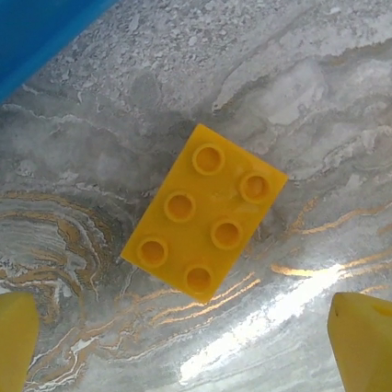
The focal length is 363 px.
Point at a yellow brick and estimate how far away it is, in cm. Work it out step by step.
Location: (203, 212)
Opposite edges: (165, 281), (243, 149)
Size in the image = sqrt((243 - 165)^2 + (281 - 149)^2) = 153 px
Physical size ≈ 4.7 cm
Depth = focal length * physical size / size in the image = 363 * 4.7 / 153 = 11.2 cm
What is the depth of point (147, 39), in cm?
12.2
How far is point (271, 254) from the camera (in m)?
0.130
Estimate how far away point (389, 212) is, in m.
0.127
